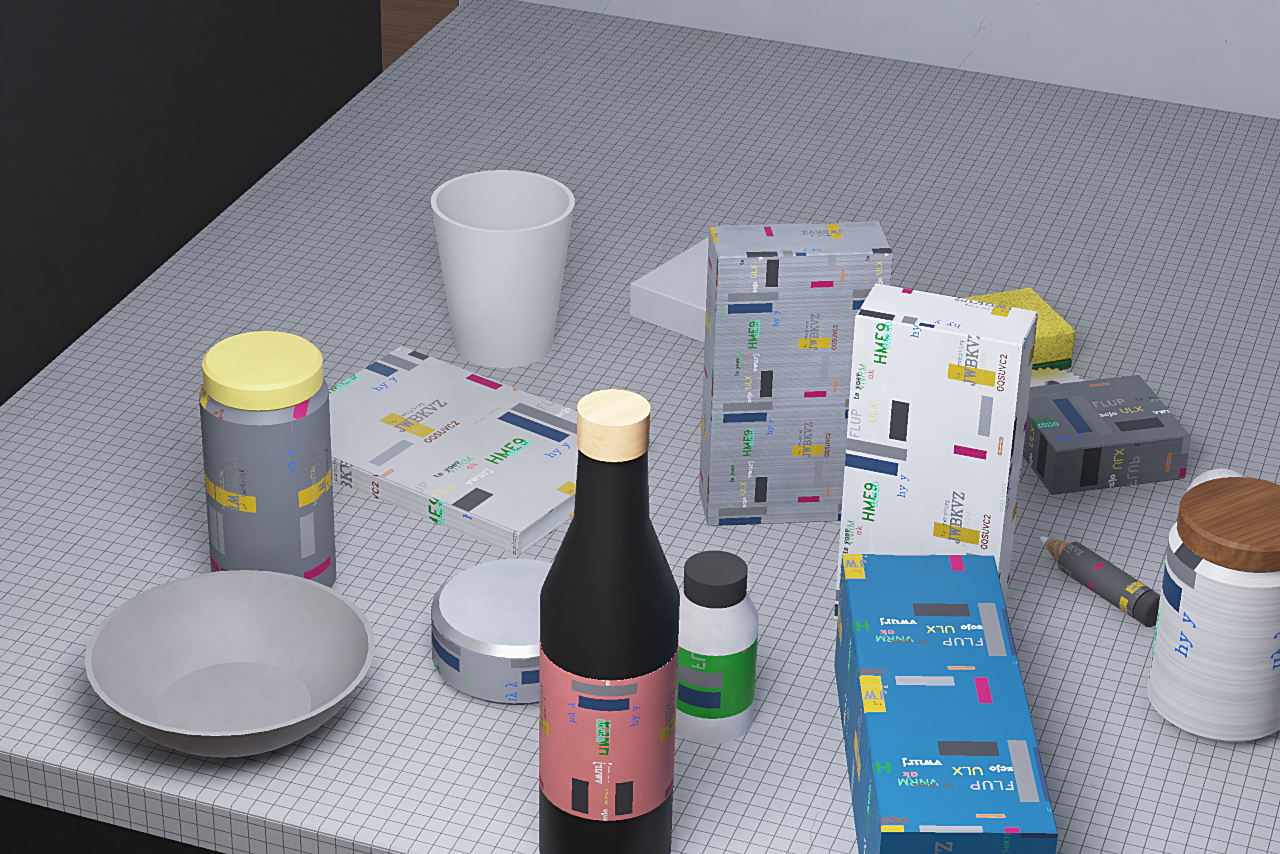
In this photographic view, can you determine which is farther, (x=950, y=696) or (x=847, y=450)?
(x=847, y=450)

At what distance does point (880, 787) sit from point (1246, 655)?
0.719 ft

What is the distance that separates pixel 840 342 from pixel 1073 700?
225mm

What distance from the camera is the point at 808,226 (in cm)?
142.0

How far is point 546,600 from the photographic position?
1153 mm

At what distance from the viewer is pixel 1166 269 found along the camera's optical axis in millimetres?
1748

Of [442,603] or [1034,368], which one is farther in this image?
[1034,368]

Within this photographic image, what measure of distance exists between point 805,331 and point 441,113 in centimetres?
59.4

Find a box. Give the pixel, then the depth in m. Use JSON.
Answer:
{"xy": [935, 427], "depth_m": 1.321}

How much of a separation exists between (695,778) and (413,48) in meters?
0.903

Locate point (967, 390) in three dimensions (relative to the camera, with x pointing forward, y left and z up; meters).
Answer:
(1.305, -0.157, 0.018)

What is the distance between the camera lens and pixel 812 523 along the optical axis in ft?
4.839

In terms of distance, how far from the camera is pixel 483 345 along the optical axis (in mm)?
1609

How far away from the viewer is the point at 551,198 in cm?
162.1

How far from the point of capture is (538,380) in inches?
63.17

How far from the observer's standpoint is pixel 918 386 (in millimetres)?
1313

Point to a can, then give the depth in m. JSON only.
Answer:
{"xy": [491, 630], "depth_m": 1.319}

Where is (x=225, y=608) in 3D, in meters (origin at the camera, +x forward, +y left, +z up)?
(1.352, 0.206, -0.090)
